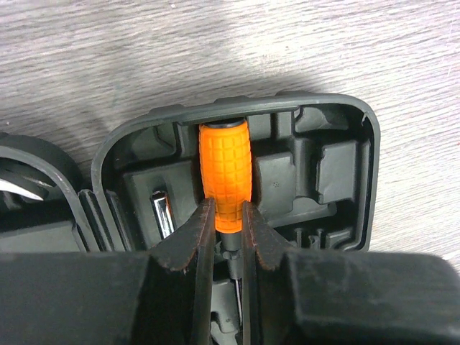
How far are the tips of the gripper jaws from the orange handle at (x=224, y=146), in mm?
36 millimetres
